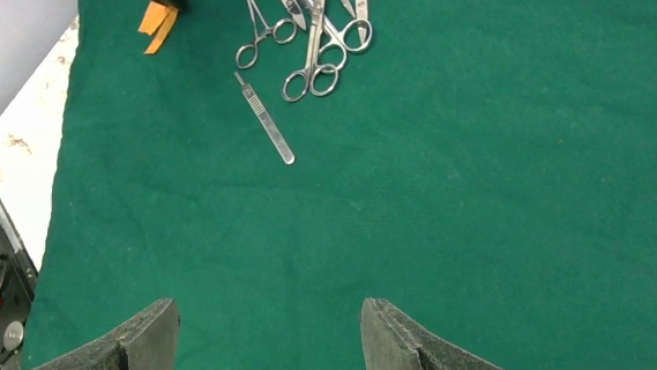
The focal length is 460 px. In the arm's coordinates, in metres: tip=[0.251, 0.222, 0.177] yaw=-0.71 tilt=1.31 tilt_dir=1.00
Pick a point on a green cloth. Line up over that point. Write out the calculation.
Green cloth: at (470, 182)
Spot straight below the gripper: (393, 367)
Error right in the picture ~ 0.064 m
Error up in the picture ~ 0.112 m
Picture right, in the arm's axes = (cos(yaw), sin(yaw)) = (cos(-0.71), sin(-0.71)) = (0.758, -0.652)
Picture up, in the arm's axes = (-sin(yaw), cos(yaw)) = (0.652, 0.758)
Move = error right * picture right + error up * picture up = 0.064 * (0.758, -0.652) + 0.112 * (0.652, 0.758) = (0.122, 0.043) m
Target = tip + move = (0.251, 0.222) + (0.122, 0.043) = (0.373, 0.265) m
Length of the move = sqrt(0.122**2 + 0.043**2) = 0.129 m
Lined up already (within 0.02 m)? 0.129 >= 0.02, so no
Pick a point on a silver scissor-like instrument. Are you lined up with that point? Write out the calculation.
Silver scissor-like instrument: at (283, 31)
Spot straight below the gripper: (393, 367)
Error right in the picture ~ -0.066 m
Error up in the picture ~ 0.304 m
Picture right, in the arm's axes = (cos(yaw), sin(yaw)) = (cos(-0.71), sin(-0.71)) = (0.758, -0.652)
Picture up, in the arm's axes = (-sin(yaw), cos(yaw)) = (0.652, 0.758)
Move = error right * picture right + error up * picture up = -0.066 * (0.758, -0.652) + 0.304 * (0.652, 0.758) = (0.148, 0.273) m
Target = tip + move = (0.251, 0.222) + (0.148, 0.273) = (0.399, 0.495) m
Length of the move = sqrt(0.148**2 + 0.273**2) = 0.311 m
Lined up (within 0.02 m)? 0.311 >= 0.02, so no
